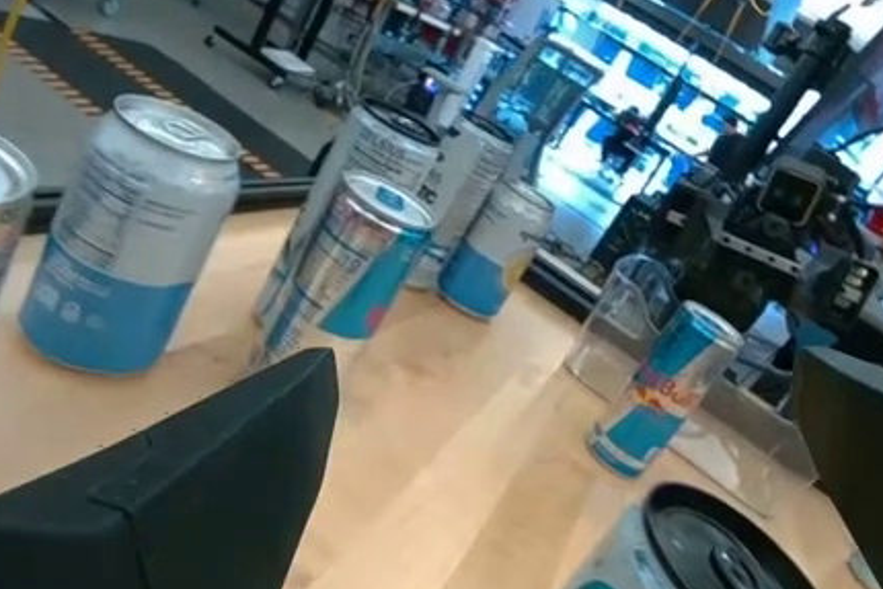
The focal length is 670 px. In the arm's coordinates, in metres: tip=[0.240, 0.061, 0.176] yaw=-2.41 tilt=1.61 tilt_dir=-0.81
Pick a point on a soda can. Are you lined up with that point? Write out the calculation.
Soda can: pixel (148, 204)
Going straight down, the gripper lands: below the image
Gap right in the image ≈ -0.135 m
Gap up in the image ≈ 0.175 m
Image right, in the arm's axes = (cos(yaw), sin(yaw)) = (cos(-2.41), sin(-2.41)) = (-0.744, -0.668)
Image up, in the arm's axes = (-sin(yaw), cos(yaw)) = (0.668, -0.744)
Move = gap right × image right + gap up × image up = -0.135 × (-0.744, -0.668) + 0.175 × (0.668, -0.744) = (0.217, -0.040) m
New position = tip + move = (0.240, 0.061) + (0.217, -0.040) = (0.457, 0.021) m
Length of the move = √(0.217² + (-0.040)²) = 0.221 m
Lined up (within 0.02 m)? 0.221 ≥ 0.02, so no
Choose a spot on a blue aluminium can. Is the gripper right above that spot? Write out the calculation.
Blue aluminium can: pixel (699, 341)
Going straight down, the gripper lands: below the image
Gap right in the image ≈ 0.187 m
Gap up in the image ≈ 0.347 m
Image right, in the arm's axes = (cos(yaw), sin(yaw)) = (cos(-2.41), sin(-2.41)) = (-0.744, -0.668)
Image up, in the arm's axes = (-sin(yaw), cos(yaw)) = (0.668, -0.744)
Move = gap right × image right + gap up × image up = 0.187 × (-0.744, -0.668) + 0.347 × (0.668, -0.744) = (0.093, -0.383) m
New position = tip + move = (0.240, 0.061) + (0.093, -0.383) = (0.333, -0.322) m
Length of the move = √(0.093² + (-0.383)²) = 0.394 m
Lined up (within 0.02 m)? 0.394 ≥ 0.02, so no
